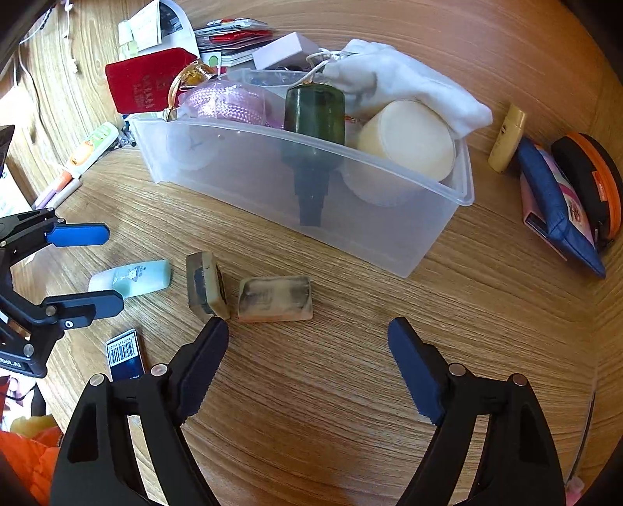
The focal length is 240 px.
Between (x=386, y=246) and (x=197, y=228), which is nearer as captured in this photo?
(x=386, y=246)

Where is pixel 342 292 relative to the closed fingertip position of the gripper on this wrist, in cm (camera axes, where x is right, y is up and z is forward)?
(1.9, 1.7, 0.9)

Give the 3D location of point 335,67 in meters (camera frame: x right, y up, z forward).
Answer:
(0.016, 0.111, 0.107)

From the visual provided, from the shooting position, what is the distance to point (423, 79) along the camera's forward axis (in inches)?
3.49

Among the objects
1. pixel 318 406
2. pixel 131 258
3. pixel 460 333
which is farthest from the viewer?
pixel 131 258

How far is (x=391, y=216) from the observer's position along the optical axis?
11.2 cm

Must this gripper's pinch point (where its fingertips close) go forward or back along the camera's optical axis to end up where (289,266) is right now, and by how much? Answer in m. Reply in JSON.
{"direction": "forward", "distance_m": 0.020}

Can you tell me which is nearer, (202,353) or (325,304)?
(202,353)

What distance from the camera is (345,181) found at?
0.358 ft

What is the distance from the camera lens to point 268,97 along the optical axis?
0.416 feet

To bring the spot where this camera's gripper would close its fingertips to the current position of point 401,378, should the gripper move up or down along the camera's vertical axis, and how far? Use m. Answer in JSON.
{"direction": "down", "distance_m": 0.026}

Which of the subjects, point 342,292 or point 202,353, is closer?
point 202,353

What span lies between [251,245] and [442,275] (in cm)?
13.2

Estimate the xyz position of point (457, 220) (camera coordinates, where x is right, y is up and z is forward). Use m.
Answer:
(0.130, 0.034, 0.178)

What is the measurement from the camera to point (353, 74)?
10.5 cm

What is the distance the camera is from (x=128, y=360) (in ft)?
0.326

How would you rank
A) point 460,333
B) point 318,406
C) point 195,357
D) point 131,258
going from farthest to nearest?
point 131,258 > point 460,333 > point 318,406 > point 195,357

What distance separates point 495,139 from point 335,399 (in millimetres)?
384

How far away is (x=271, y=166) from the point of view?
12.5 centimetres

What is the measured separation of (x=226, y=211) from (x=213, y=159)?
46 mm

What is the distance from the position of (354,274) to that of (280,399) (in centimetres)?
8.5

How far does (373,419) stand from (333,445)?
0.92 inches

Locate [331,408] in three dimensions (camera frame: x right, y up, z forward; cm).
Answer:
(1.1, -7.3, 10.1)

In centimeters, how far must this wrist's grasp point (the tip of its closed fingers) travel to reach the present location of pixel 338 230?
5.7

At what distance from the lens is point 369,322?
0.418 ft

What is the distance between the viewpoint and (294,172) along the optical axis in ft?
0.395

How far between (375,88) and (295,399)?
0.560ft
